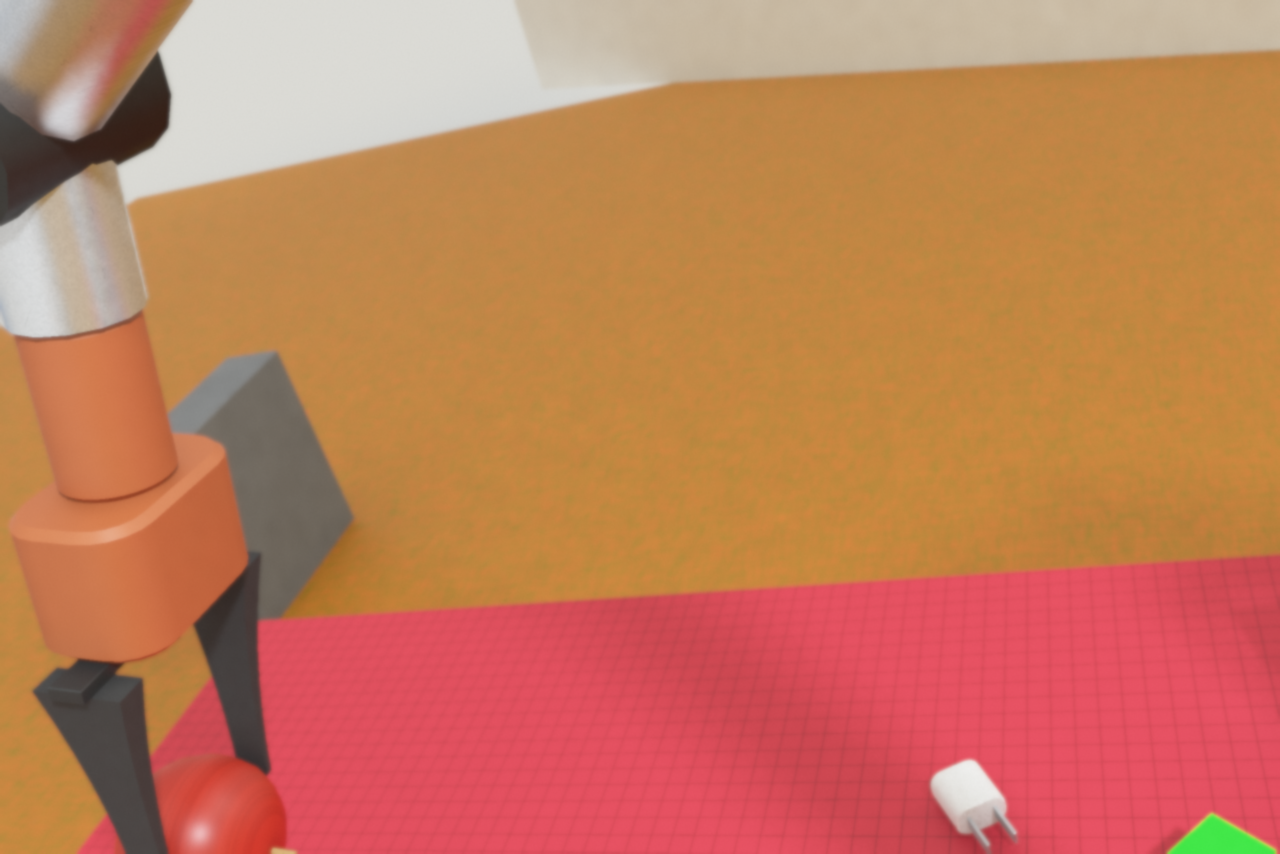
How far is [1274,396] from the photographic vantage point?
81.37 inches

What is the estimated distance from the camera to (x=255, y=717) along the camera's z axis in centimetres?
54.2

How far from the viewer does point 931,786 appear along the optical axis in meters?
0.579

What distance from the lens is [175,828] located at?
501mm

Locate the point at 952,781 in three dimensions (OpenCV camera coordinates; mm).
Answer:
(140, 158, 570)

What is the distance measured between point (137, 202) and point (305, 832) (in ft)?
18.605

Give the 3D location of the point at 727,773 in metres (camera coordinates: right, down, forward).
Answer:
(0.044, 0.173, 0.636)

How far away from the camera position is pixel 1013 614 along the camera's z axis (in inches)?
26.70

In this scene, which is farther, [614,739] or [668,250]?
[668,250]

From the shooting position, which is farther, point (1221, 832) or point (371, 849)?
point (371, 849)

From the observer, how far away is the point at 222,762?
0.529 m

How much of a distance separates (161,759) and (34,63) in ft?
1.793

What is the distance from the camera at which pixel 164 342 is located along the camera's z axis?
3.921 metres

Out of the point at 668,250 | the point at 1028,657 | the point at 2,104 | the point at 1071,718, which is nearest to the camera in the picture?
the point at 2,104

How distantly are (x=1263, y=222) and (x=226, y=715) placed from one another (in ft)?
8.421

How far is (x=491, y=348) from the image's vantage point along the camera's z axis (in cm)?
315.5

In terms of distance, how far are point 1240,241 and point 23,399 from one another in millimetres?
3316

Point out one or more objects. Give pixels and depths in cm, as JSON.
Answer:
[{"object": "plug", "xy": [971, 800], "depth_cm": 55.8}]
